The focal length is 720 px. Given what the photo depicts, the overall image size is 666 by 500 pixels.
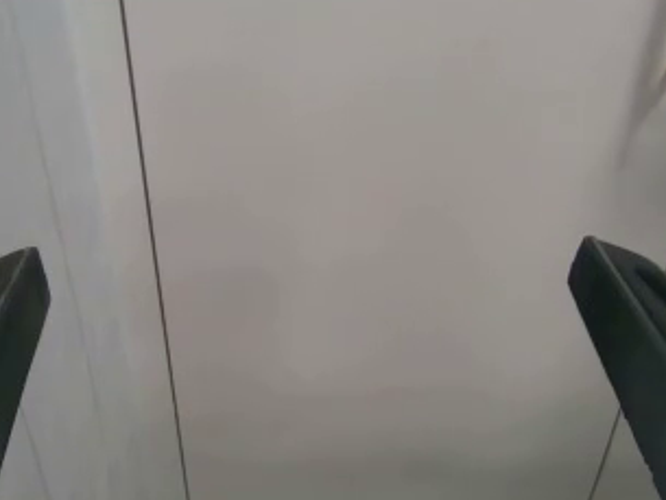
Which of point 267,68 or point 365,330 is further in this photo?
point 365,330

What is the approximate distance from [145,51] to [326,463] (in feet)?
1.336

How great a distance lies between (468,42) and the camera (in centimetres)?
47.8

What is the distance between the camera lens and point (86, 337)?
0.445m

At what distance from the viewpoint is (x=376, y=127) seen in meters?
0.500

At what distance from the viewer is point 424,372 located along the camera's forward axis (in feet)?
2.029

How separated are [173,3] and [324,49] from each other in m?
0.099

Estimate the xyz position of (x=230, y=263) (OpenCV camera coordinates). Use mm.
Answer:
(-79, 10, 542)

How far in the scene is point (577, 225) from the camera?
1.838ft

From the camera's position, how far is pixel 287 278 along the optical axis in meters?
0.555

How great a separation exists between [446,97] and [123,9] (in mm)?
217

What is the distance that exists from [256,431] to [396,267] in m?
0.204

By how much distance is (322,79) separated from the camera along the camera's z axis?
478 millimetres

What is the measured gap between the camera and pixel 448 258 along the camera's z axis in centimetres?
56.1

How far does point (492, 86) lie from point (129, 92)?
24.0 centimetres

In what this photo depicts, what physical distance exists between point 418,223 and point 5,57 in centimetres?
31.5

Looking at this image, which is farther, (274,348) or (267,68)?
(274,348)

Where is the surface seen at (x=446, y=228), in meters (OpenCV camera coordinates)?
(0.083, -0.016, 0.547)

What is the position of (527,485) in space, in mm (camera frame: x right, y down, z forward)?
(190, 232, 709)

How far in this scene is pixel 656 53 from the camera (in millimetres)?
498
